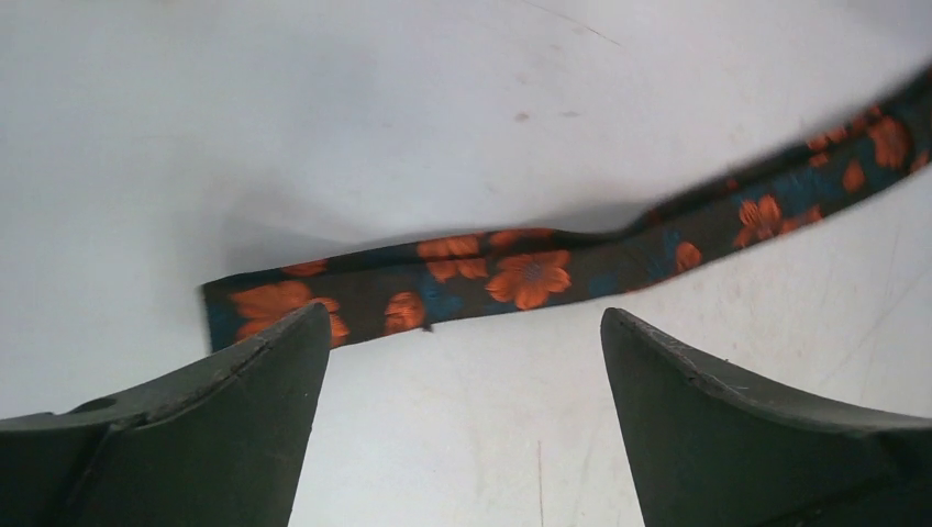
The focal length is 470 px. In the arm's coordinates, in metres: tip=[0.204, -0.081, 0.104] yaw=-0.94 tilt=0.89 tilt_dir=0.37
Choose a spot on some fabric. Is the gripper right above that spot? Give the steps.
Fabric: at (392, 290)
Where the gripper would land: (411, 295)
Offset right in the picture ≈ -0.009 m
Offset up in the picture ≈ 0.003 m
Picture right, in the arm's axes = (cos(yaw), sin(yaw)) = (cos(-0.94), sin(-0.94)) = (0.590, -0.808)
Picture up, in the arm's axes = (-sin(yaw), cos(yaw)) = (0.808, 0.590)
Move = offset right × picture right + offset up × picture up = -0.009 × (0.590, -0.808) + 0.003 × (0.808, 0.590) = (-0.003, 0.009) m
New position = tip + move = (0.204, -0.081) + (-0.003, 0.009) = (0.201, -0.072) m
Length of the move = √((-0.003)² + 0.009²) = 0.009 m
Lined up (within 0.02 m)? 0.009 < 0.02, so yes
